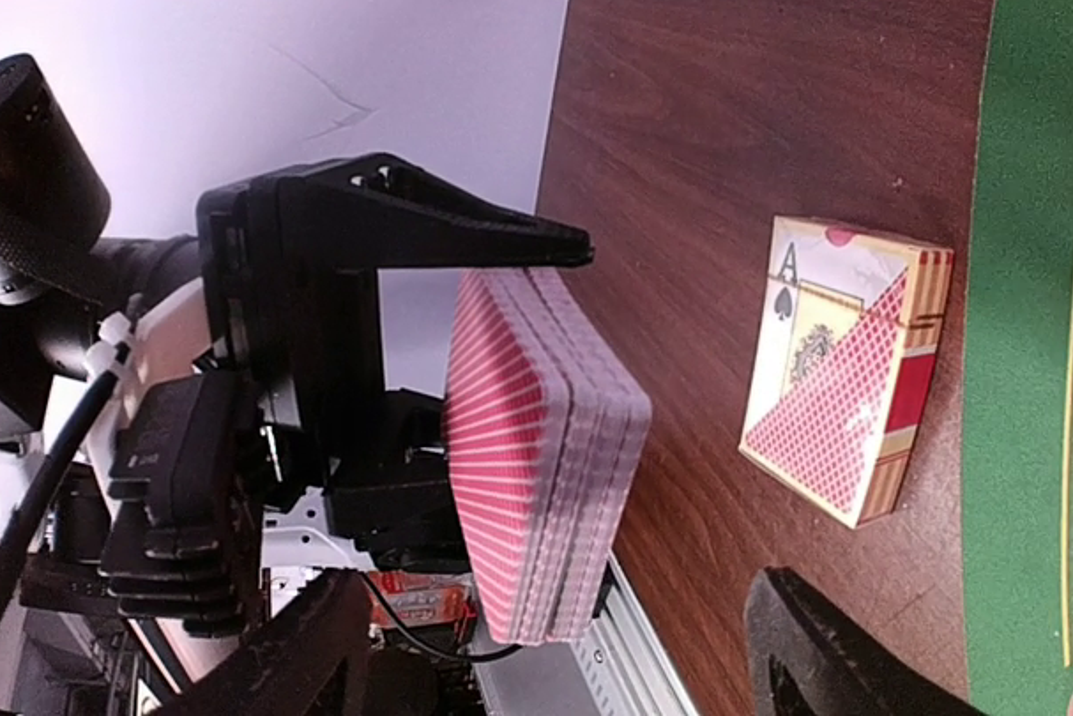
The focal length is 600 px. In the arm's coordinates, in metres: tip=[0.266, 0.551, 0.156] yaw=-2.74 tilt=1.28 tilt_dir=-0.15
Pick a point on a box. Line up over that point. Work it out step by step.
Box: pixel (854, 299)
Where the gripper would land: (987, 486)
Gap right in the picture ≈ -0.035 m
Gap up in the picture ≈ 0.057 m
Picture right, in the arm's axes = (cos(yaw), sin(yaw)) = (cos(-2.74), sin(-2.74)) = (-0.920, -0.391)
Picture up, in the arm's axes = (-sin(yaw), cos(yaw)) = (0.391, -0.920)
Move = gap right × picture right + gap up × picture up = -0.035 × (-0.920, -0.391) + 0.057 × (0.391, -0.920) = (0.054, -0.039) m
Target = tip + move = (0.266, 0.551) + (0.054, -0.039) = (0.320, 0.512) m
Length of the move = √(0.054² + (-0.039)²) = 0.067 m
Lined up before the move (within 0.02 m)? 0.067 ≥ 0.02, so no
